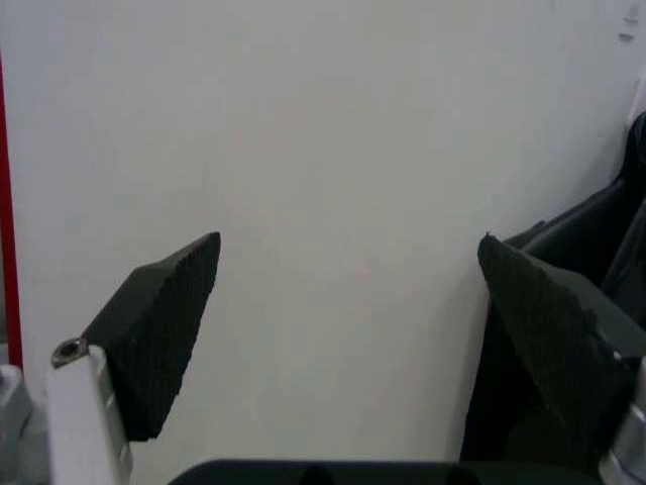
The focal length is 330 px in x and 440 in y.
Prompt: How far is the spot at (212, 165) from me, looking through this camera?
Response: 40.1 cm

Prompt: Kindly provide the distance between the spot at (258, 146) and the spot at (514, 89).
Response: 30.2 cm

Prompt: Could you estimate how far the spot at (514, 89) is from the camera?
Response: 37.4 cm

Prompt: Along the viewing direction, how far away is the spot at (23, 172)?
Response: 40.9 cm

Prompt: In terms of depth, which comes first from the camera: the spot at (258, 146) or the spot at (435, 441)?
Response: The spot at (258, 146)

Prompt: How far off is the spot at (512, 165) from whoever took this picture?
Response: 38.9 cm

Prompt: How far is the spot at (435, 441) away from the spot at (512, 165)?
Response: 29.6 cm

